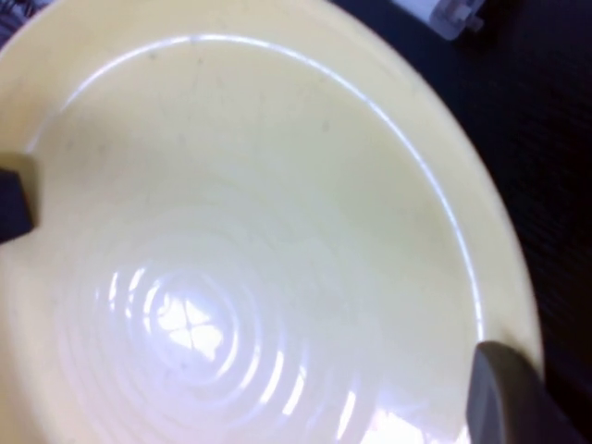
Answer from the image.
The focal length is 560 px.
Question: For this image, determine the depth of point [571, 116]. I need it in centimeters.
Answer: Approximately 27.7 cm.

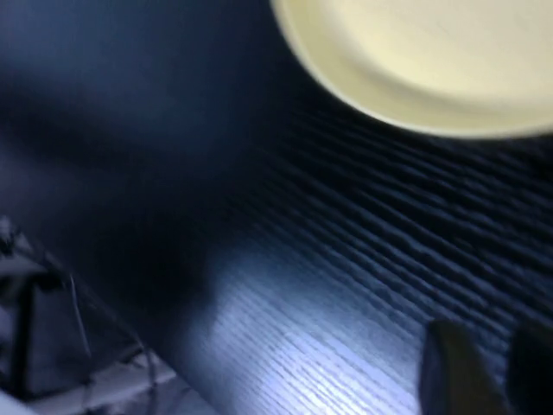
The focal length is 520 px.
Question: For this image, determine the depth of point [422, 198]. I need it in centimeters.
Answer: Approximately 21.0 cm.

